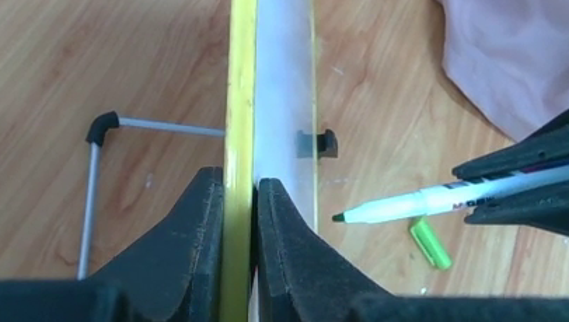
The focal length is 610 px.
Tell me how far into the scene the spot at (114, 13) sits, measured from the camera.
402 millimetres

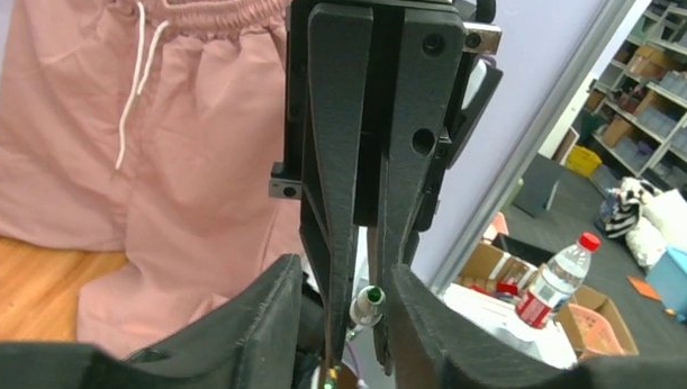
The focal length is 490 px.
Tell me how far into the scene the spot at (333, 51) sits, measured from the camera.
162 millimetres

